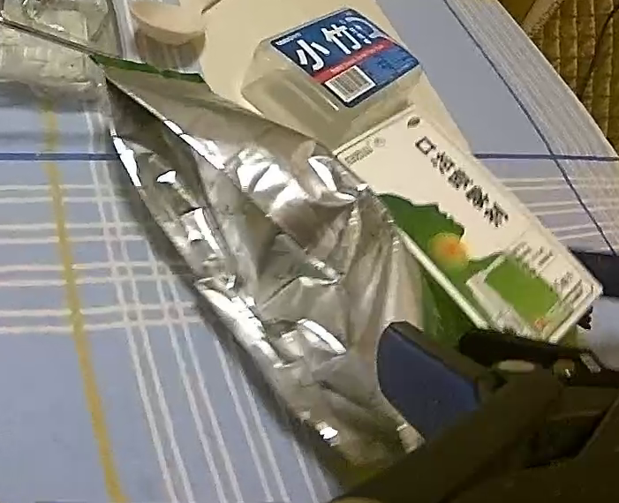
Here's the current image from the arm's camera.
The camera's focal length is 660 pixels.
1. What is the depth value of the foil bag located at (x=265, y=242)?
1) 74.9 cm
2) 20.0 cm
3) 38.7 cm
2
2. Give an estimate of the distance between the spray box located at (x=468, y=224) and the foil bag located at (x=265, y=242).
1) 14.3 cm
2) 5.0 cm
3) 24.1 cm
4) 8.4 cm
4
3. What's the depth to the spot at (x=237, y=78)?
1) 63.3 cm
2) 30.1 cm
3) 6.8 cm
4) 14.4 cm
2
4. By what amount is the spot at (x=576, y=3) deeper than the spray box located at (x=468, y=224)?
1) 59.9 cm
2) 92.2 cm
3) 38.9 cm
1
5. In the actual world, the spot at (x=259, y=354) is how far from the spot at (x=576, y=3)?
1) 122.4 cm
2) 84.2 cm
2
